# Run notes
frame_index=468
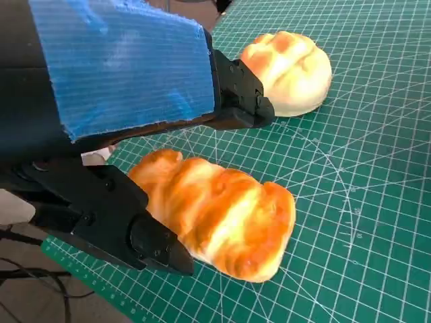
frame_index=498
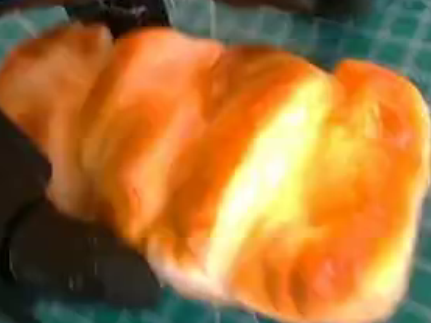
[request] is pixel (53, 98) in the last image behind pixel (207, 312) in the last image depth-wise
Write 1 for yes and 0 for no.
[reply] 0
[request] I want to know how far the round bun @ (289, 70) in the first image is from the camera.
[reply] 19.7 cm from the camera.
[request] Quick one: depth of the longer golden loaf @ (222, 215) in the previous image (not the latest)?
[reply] 13.9 cm, roughly.
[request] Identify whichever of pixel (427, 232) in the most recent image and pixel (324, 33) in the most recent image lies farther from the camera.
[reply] Pixel (324, 33) in the most recent image is the farther one.
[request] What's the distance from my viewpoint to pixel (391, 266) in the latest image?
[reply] Looks like 10.6 cm.
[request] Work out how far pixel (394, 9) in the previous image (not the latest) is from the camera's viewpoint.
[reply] Maybe 26.7 cm.
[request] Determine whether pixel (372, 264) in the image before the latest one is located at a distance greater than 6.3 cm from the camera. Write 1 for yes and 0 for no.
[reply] 1
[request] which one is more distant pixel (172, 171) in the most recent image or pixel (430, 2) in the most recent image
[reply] Pixel (430, 2) in the most recent image, by depth.
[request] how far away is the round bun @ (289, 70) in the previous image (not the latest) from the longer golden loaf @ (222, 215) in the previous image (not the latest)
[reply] Around 12.4 cm, point to point.
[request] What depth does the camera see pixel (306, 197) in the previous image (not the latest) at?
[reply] 17.9 cm or so.
